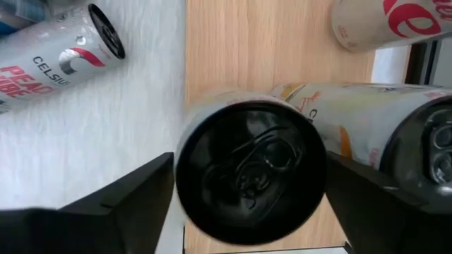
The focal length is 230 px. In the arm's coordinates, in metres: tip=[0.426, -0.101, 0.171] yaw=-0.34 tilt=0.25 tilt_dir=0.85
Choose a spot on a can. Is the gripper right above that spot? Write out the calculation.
Can: pixel (251, 171)
Spot straight below the gripper: (247, 165)
Error right in the picture ≈ -0.001 m
Error up in the picture ≈ 0.003 m
Picture right, in the arm's axes = (cos(yaw), sin(yaw)) = (cos(-0.34), sin(-0.34)) = (0.943, -0.333)
Picture up, in the arm's axes = (-sin(yaw), cos(yaw)) = (0.333, 0.943)
Move = error right × picture right + error up × picture up = -0.001 × (0.943, -0.333) + 0.003 × (0.333, 0.943) = (0.000, 0.003) m
New position = tip + move = (0.426, -0.101) + (0.000, 0.003) = (0.426, -0.098) m
Distance to move = √(0.000² + 0.003²) = 0.003 m
Lined up (within 0.02 m)? 0.003 < 0.02, so yes
